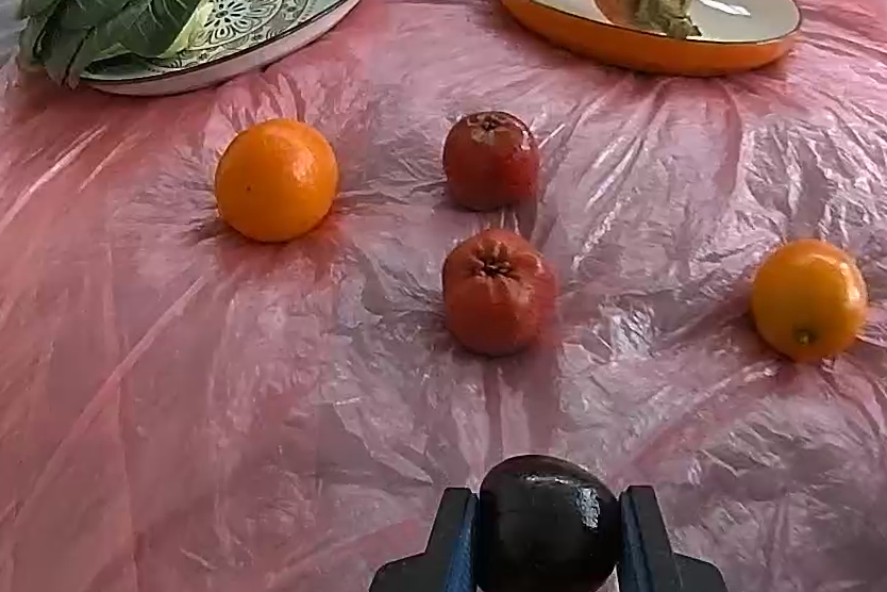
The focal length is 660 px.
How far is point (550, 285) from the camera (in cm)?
17.6
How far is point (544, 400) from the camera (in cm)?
16.7
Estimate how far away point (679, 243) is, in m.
0.207
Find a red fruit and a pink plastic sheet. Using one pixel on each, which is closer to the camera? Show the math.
Red fruit: pixel (487, 150), depth ≈ 19.8 cm
Pink plastic sheet: pixel (145, 434), depth ≈ 14.1 cm
Comparison: 14.1 < 19.8
Closer to the camera: pink plastic sheet
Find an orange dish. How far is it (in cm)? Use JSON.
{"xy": [748, 20], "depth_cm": 31.6}
